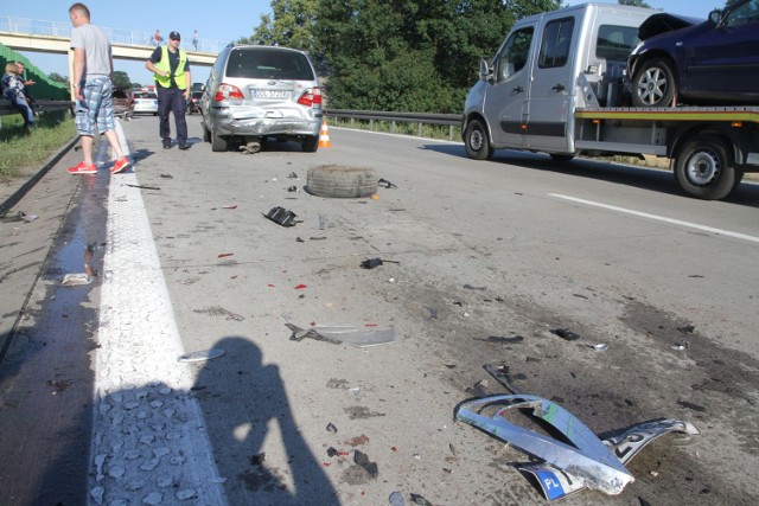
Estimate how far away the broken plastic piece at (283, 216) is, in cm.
585.9
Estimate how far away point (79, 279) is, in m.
4.043
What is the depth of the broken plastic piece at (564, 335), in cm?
340.0
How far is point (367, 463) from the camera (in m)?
2.191
